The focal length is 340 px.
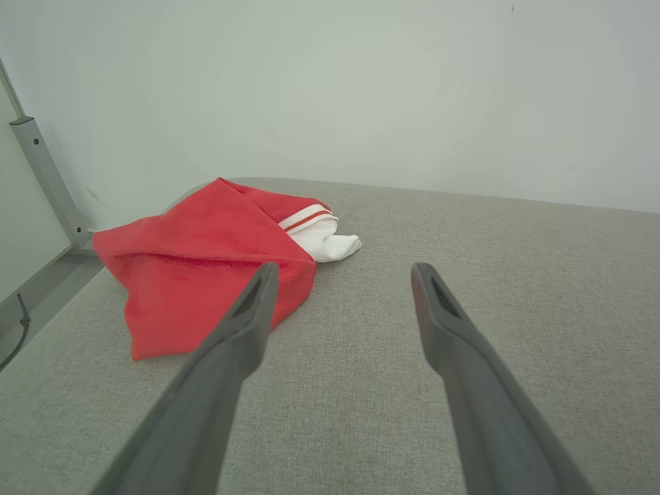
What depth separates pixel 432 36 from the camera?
49.9cm

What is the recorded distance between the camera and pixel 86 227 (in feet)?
2.64

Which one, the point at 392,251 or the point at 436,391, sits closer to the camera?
the point at 436,391

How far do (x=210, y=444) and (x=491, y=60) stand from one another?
24.34 inches

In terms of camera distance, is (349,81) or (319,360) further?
(349,81)

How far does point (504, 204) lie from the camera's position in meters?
0.44

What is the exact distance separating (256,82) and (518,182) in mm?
508

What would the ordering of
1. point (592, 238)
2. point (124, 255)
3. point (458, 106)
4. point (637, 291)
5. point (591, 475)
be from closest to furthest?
1. point (591, 475)
2. point (124, 255)
3. point (637, 291)
4. point (592, 238)
5. point (458, 106)

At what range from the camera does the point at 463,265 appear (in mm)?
323

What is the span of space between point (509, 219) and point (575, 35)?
330 millimetres

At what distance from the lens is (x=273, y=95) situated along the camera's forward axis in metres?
0.58

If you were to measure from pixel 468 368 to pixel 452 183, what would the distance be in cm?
61.4

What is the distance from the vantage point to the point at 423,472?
0.20 meters

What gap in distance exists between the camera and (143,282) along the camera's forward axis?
0.822 feet

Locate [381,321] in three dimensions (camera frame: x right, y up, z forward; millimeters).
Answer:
(41, -60, 272)

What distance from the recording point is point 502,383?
2.51 inches

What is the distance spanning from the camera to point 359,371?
0.24 metres

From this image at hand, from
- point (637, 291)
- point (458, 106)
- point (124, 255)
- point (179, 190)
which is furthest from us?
point (179, 190)

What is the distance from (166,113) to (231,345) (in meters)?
0.68

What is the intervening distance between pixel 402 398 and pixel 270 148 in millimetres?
532

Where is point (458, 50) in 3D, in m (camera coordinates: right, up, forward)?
(0.200, 0.309, 0.506)

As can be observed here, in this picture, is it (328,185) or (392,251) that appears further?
(328,185)

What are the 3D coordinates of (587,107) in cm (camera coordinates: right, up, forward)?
(42.5, 23.1, 52.2)
